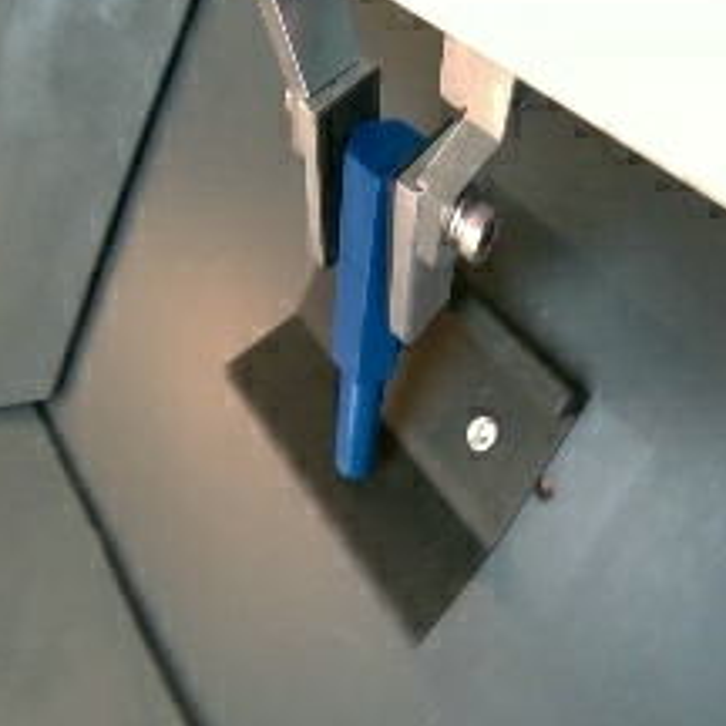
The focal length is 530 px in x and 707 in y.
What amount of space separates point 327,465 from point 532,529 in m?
0.08

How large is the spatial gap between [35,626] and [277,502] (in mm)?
167

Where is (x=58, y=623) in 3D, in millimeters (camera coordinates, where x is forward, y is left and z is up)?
(300, 180, -115)

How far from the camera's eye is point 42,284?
1.084ft

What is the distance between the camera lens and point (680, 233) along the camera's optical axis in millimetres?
179

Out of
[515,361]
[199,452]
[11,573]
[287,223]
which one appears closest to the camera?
[515,361]

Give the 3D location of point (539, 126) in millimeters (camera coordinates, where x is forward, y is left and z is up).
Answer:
(203, -68, 68)

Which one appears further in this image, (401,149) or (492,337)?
(492,337)

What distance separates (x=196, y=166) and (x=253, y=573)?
17.3 centimetres

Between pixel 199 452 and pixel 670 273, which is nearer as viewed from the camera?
pixel 670 273

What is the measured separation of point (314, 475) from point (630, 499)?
0.12 metres

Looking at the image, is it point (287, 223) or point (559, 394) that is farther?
point (287, 223)

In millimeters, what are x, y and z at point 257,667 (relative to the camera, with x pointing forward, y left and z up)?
(265, 55, -118)

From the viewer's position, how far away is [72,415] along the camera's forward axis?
0.35 m

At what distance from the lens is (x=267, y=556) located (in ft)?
0.87

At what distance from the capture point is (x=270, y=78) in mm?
272

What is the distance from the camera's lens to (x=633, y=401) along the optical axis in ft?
0.60

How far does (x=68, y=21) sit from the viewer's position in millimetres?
291

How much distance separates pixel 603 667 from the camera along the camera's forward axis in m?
0.19

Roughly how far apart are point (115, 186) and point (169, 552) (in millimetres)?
170

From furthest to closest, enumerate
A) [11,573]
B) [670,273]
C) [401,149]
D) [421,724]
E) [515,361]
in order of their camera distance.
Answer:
[11,573]
[421,724]
[670,273]
[515,361]
[401,149]

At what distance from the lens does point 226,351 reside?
0.924 feet

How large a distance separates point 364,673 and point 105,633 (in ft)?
0.54
